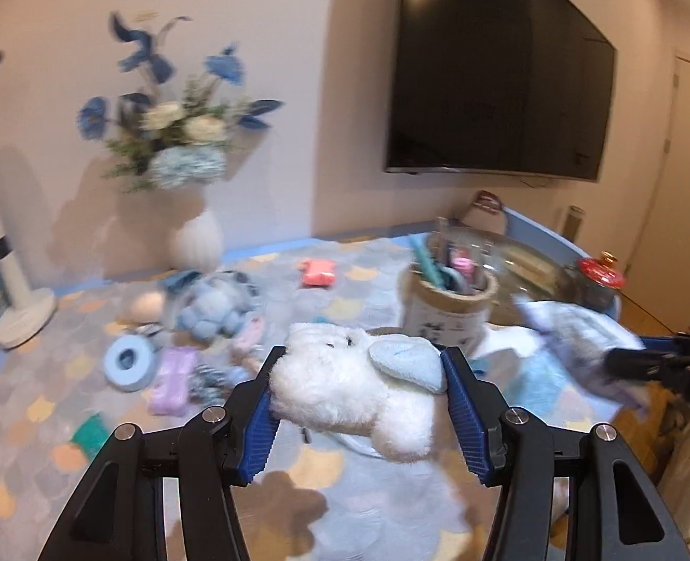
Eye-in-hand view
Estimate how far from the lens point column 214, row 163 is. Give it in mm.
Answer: about 382 millimetres
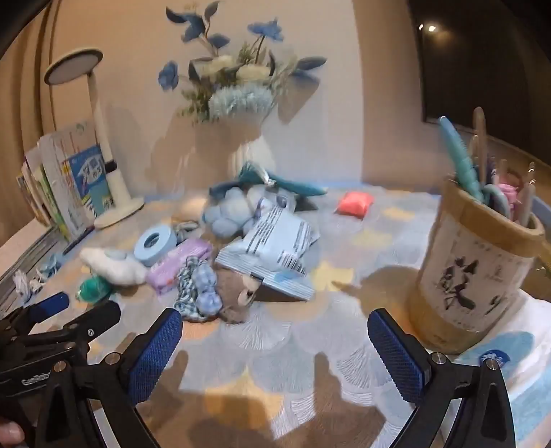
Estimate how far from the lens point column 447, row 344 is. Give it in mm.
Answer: about 116 millimetres
